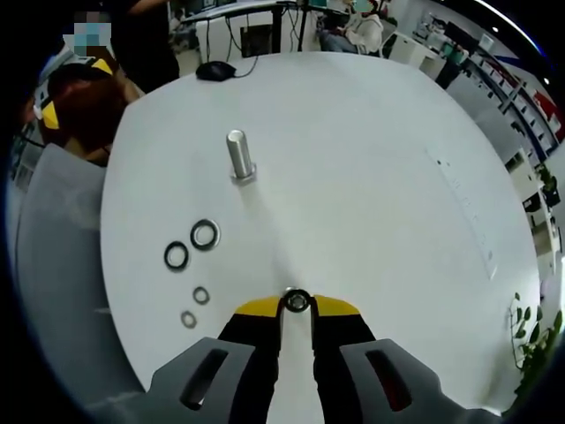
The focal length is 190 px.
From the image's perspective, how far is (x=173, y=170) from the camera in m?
0.221

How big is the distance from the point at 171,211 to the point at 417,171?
0.362 meters

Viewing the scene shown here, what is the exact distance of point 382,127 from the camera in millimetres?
281

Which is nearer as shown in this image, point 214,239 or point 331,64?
point 214,239

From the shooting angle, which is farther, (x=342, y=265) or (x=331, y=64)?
(x=331, y=64)

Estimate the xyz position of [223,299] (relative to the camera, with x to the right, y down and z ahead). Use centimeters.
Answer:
(-6.6, 8.5, 16.7)

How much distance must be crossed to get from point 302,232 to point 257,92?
0.279 m

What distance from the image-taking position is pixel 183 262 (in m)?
0.177

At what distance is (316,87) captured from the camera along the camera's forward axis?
1.036 feet

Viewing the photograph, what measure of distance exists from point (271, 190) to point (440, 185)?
0.926 feet

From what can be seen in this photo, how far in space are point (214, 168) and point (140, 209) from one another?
12.0cm

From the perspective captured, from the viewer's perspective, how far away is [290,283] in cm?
17.8

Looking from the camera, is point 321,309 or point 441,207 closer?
point 321,309

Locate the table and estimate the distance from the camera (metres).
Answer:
(371, 177), 0.234 metres

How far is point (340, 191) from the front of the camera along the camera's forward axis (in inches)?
8.71

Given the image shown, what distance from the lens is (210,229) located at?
19.4 centimetres

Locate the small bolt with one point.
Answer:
[297, 301]

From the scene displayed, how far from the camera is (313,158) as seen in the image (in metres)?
0.238

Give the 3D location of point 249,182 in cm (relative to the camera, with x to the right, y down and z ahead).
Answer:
(-4.8, -3.9, 21.8)
